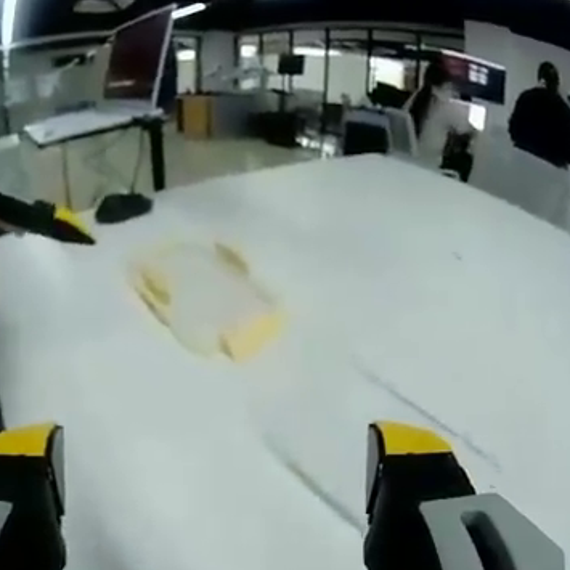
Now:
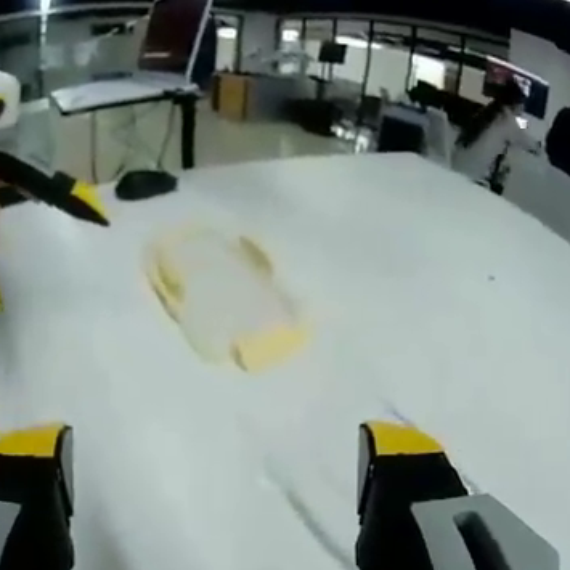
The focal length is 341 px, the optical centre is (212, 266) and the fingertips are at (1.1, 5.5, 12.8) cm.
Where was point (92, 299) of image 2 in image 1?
[82, 312]
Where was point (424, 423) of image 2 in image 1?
[411, 391]
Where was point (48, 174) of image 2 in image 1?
[29, 202]
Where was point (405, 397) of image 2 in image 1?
[387, 370]
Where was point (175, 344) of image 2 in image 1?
[165, 345]
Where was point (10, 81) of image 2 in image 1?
out of view
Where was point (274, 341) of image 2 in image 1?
[258, 334]
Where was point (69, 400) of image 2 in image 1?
[68, 405]
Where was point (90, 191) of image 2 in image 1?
[72, 216]
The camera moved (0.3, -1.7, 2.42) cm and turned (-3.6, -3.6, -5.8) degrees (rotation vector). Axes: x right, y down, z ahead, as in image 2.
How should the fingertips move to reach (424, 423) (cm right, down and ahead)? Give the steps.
Match in image 1: (411, 391)
Lens distortion: too large to triangulate
Depth by eye ≈ 20.5 cm
Right of the camera ≈ 16.4 cm
Down from the camera ≈ 12.0 cm
From the fingertips = (right, down, depth) − fingertips = (16.4, 12.0, 20.5) − (1.1, 5.5, 12.8) = (15.3, 6.5, 7.7) cm
Is that point where the fingertips would close? no
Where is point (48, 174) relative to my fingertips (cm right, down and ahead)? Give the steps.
Match in image 1: (29, 202)
Lens distortion: too large to triangulate
Depth by eye ≈ 26.3 cm
Right of the camera ≈ -14.2 cm
Down from the camera ≈ -8.0 cm
From the fingertips = (right, down, depth) − fingertips = (-14.2, -8.0, 26.3) − (1.1, 5.5, 12.8) = (-15.3, -13.5, 13.5) cm
Is that point where the fingertips would close? no
